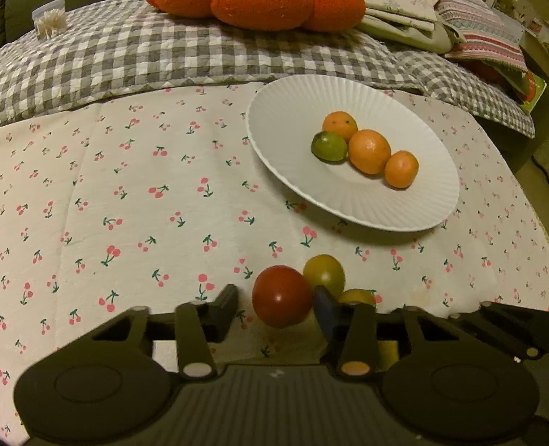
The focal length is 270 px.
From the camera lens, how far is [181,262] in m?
0.179

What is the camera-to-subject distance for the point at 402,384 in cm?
5.0

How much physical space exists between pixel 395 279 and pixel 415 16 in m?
0.563

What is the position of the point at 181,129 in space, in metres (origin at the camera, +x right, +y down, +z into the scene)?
(-0.092, -0.093, 0.243)

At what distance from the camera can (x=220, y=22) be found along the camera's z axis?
291mm

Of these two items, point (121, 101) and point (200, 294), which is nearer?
point (200, 294)

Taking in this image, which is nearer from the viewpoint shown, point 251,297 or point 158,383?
point 158,383

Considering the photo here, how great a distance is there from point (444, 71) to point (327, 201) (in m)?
0.483

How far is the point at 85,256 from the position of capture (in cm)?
16.6

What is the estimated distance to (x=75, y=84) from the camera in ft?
0.761

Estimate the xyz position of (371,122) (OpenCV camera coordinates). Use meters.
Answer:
(0.109, -0.114, 0.277)

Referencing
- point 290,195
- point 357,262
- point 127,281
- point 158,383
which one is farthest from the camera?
point 290,195

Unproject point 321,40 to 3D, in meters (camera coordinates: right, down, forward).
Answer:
(0.070, -0.271, 0.329)

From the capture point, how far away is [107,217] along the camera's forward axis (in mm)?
187

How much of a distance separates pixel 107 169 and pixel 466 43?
740 mm

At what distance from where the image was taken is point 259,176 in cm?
22.9

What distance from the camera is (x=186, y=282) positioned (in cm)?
17.2

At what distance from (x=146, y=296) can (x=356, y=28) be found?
1.971 ft

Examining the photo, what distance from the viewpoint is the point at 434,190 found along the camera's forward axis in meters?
0.217

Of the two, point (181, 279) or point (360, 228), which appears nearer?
point (181, 279)

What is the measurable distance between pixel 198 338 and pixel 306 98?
0.851 ft

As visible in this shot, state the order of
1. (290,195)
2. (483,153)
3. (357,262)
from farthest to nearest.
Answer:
1. (483,153)
2. (290,195)
3. (357,262)

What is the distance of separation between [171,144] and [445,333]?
250 millimetres
